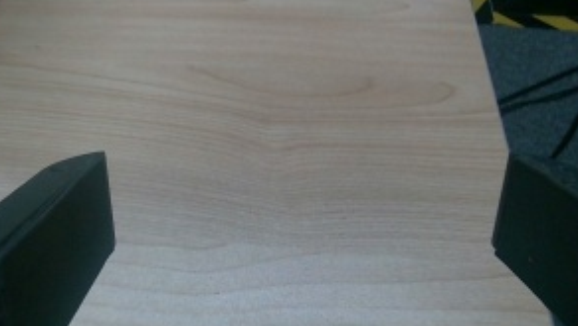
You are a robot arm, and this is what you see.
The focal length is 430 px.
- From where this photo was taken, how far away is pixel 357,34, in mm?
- approximately 245 mm
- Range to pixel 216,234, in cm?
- approximately 18.5 cm
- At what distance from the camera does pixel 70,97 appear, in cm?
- approximately 21.5 cm
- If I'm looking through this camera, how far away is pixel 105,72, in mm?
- approximately 224 mm
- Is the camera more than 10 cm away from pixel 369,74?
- yes
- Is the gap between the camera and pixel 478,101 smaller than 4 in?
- no
